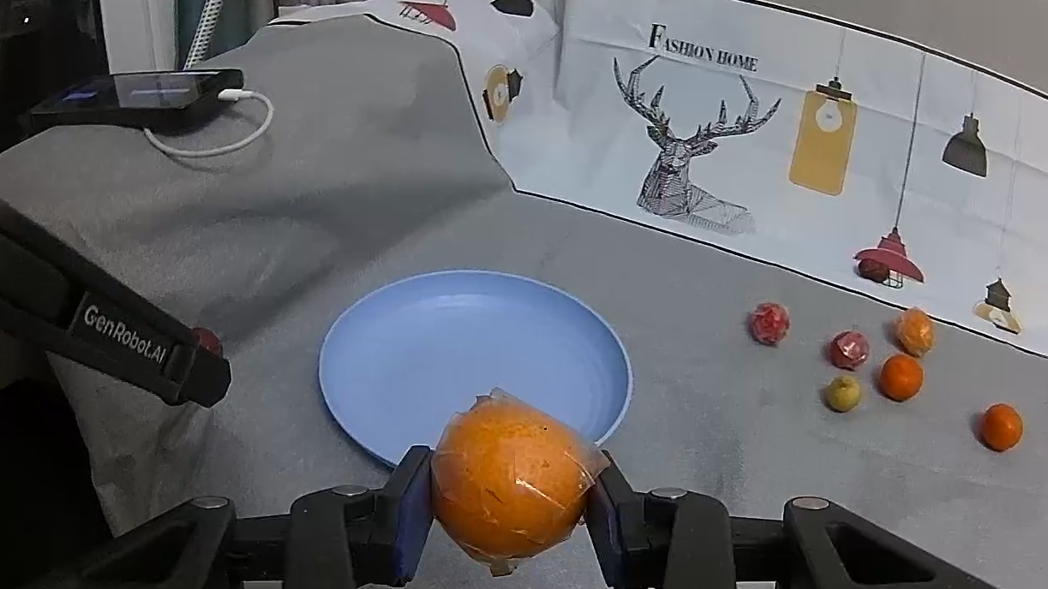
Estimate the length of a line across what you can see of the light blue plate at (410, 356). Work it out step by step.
Actual span: about 20.2 cm
Edges: (320, 379), (623, 346)
Apparent span = sqrt((623 - 320)^2 + (379 - 346)^2) = 305 px
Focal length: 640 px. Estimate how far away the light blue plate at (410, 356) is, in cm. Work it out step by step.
Distance from the camera = focal length * actual span / apparent span = 640 * 20.2 / 305 = 42.4 cm
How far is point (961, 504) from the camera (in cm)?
34.7
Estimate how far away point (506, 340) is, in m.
0.456
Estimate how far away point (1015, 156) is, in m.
0.537
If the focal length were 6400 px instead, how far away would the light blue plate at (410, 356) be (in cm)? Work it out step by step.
Distance from the camera = focal length * actual span / apparent span = 6400 * 20.2 / 305 = 423.9 cm
